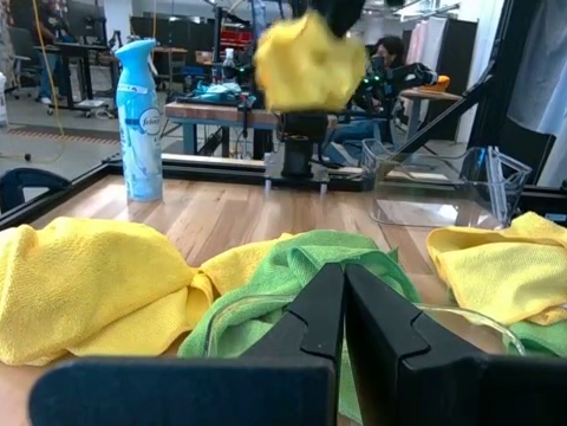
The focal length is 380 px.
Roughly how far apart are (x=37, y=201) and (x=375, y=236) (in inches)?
19.65

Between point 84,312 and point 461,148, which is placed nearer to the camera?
point 84,312

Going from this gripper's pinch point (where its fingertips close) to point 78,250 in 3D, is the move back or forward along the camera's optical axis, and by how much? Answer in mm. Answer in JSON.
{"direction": "forward", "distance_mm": 214}

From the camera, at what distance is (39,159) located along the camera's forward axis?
354.5 centimetres

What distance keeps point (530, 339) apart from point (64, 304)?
38.8 centimetres

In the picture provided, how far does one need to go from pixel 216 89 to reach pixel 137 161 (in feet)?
4.673

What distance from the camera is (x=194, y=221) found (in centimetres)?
58.2

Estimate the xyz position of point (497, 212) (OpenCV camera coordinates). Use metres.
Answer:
(0.385, -0.001, 0.659)

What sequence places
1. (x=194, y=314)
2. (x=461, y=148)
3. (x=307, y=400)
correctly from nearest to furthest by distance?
(x=307, y=400) → (x=194, y=314) → (x=461, y=148)

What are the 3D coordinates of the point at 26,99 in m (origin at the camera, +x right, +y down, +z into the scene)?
(-3.523, -1.553, 5.494)

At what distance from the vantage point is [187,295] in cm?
38.2

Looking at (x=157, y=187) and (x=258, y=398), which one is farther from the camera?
(x=157, y=187)

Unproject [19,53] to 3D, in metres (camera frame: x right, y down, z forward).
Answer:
(-2.939, -1.775, 4.470)

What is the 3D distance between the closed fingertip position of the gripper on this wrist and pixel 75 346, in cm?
28.8

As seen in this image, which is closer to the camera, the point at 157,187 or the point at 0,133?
the point at 157,187

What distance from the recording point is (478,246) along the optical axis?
1.269 ft

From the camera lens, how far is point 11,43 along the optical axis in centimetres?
442.3

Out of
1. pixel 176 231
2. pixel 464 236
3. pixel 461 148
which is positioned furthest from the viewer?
pixel 461 148

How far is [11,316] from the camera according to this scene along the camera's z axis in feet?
0.935

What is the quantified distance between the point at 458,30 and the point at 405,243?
4660 millimetres

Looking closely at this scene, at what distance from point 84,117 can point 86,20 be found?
45.07 inches

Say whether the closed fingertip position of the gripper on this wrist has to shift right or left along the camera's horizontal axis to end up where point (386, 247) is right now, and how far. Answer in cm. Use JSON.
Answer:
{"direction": "right", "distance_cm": 12.9}

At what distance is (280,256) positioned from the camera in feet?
1.301

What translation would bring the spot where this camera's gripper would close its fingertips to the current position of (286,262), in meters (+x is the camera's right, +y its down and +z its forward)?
(-0.015, 0.030, 0.283)

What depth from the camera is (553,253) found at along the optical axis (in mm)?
353

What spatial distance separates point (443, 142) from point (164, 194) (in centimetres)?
53.3

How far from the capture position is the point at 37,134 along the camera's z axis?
433.6 centimetres
